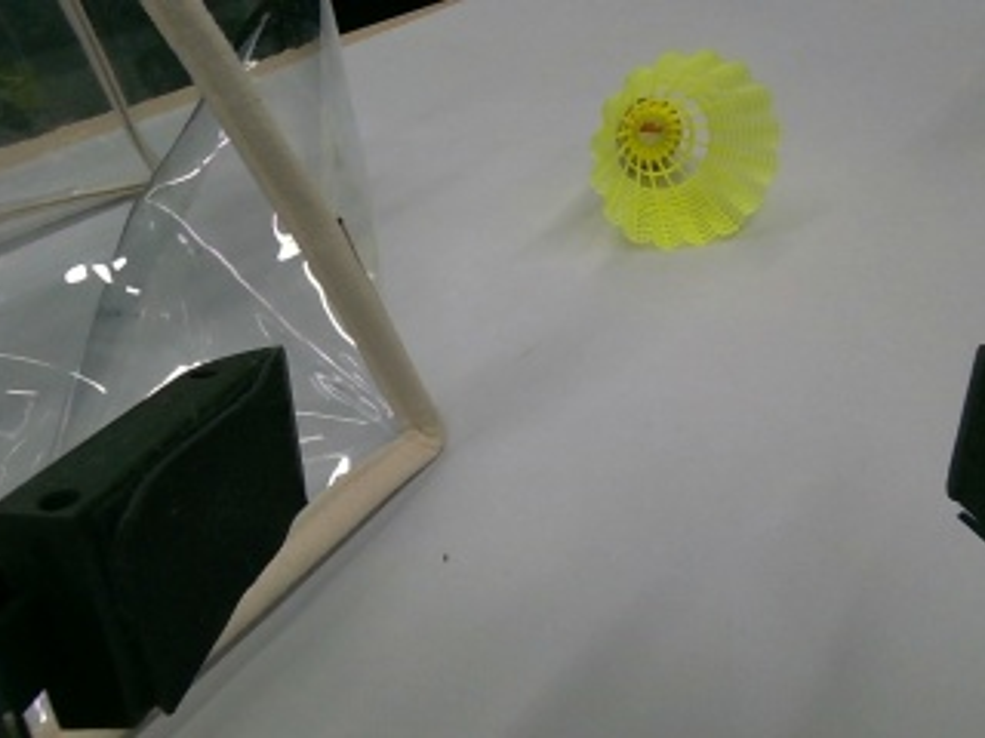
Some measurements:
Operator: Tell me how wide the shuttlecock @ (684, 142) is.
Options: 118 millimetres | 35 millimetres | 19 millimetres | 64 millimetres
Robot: 64 millimetres
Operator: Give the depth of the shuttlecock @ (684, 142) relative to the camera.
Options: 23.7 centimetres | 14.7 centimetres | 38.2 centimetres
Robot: 23.7 centimetres
